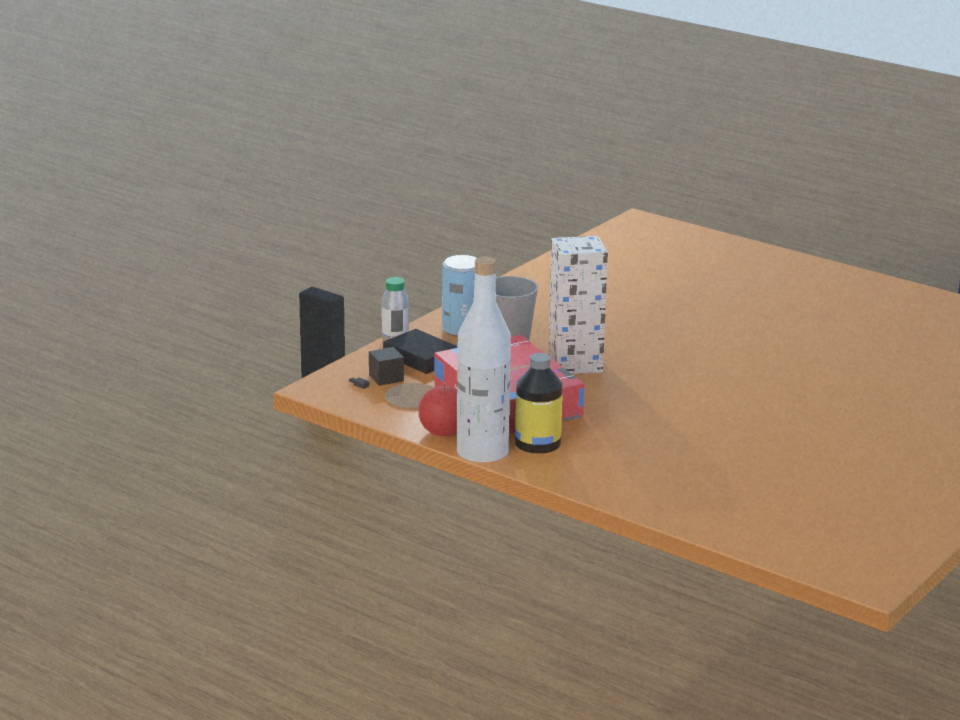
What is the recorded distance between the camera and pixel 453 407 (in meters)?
3.011

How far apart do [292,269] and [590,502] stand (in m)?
2.905

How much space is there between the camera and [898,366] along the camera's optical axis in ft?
10.809

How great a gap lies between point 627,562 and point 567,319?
1156mm

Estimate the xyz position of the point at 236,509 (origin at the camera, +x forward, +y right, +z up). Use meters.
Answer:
(4.431, -0.527, -0.324)

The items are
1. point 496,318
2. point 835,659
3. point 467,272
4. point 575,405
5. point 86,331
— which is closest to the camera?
point 496,318

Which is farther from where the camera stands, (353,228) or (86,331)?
(353,228)

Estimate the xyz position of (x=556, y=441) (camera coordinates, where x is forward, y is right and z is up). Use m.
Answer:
(3.011, 0.113, -0.120)

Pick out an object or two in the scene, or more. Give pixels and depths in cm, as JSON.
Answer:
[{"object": "cube", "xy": [386, 366], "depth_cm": 319.7}, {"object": "coaster", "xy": [406, 395], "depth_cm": 316.7}]

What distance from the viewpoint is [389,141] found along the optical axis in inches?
262.07

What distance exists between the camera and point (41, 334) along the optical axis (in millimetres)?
5249

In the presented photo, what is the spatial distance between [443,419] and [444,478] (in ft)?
5.155

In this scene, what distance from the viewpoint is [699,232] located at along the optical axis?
3820 mm

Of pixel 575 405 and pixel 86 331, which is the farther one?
pixel 86 331

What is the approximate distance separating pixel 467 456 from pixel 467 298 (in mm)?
435

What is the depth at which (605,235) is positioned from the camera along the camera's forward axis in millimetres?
3800

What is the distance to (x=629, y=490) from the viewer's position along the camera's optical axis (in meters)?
2.906

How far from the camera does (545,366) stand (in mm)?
2969
